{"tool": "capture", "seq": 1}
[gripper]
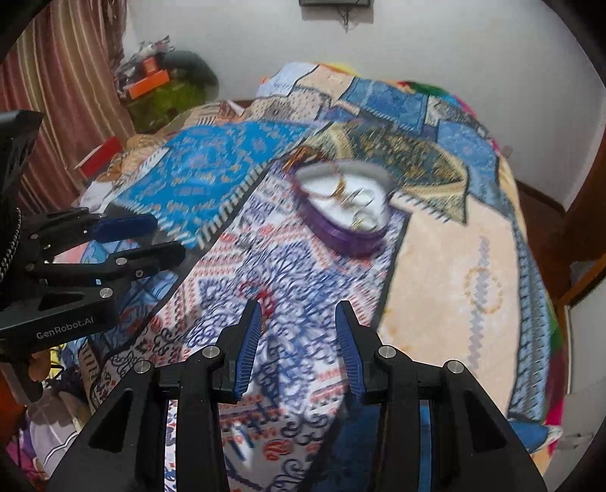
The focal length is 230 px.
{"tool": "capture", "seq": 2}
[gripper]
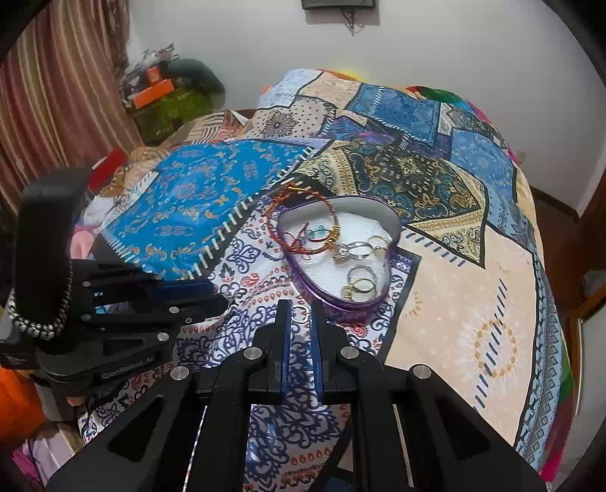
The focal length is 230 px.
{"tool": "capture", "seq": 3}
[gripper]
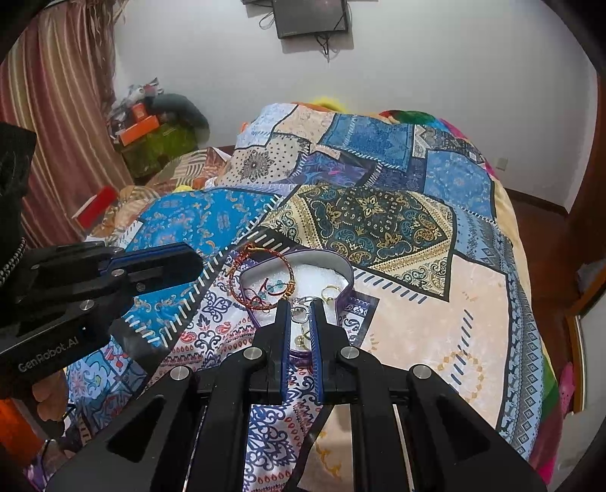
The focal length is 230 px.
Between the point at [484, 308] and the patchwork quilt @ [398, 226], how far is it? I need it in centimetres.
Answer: 14.6 cm
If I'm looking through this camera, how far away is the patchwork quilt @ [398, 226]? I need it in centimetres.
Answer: 26.5 cm
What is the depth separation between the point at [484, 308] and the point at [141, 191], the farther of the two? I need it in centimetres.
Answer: 67.1 cm
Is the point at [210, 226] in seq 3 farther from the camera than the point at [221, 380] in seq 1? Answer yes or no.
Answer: Yes
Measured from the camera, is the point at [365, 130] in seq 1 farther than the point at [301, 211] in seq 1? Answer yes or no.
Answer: Yes
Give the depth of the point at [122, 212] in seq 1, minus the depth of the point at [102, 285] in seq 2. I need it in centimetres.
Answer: 10.8 cm
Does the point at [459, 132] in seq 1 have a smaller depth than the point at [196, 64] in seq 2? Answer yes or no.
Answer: Yes
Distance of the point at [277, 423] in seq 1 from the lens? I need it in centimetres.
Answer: 10.9 cm
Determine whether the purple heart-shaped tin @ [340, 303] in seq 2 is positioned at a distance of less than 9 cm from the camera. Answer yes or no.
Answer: No
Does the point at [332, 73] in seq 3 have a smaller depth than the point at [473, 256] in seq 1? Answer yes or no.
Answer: No
